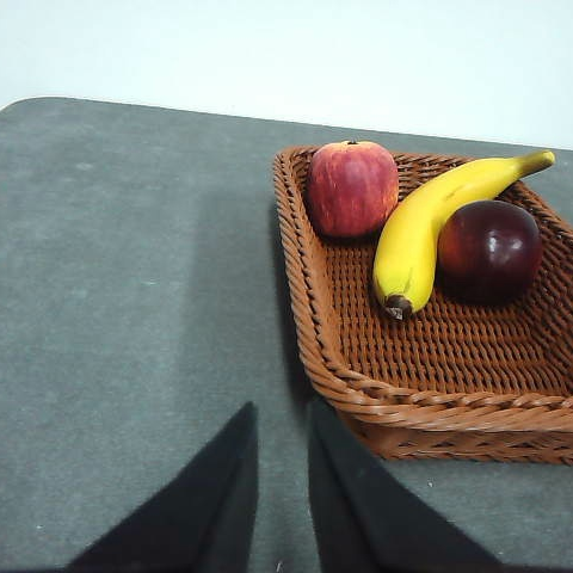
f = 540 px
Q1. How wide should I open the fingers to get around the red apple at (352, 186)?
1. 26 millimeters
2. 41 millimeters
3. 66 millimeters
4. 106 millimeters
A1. 3

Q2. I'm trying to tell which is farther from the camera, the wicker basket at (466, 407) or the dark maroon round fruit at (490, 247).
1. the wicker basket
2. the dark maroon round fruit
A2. 2

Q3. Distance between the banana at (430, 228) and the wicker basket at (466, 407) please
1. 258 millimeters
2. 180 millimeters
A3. 2

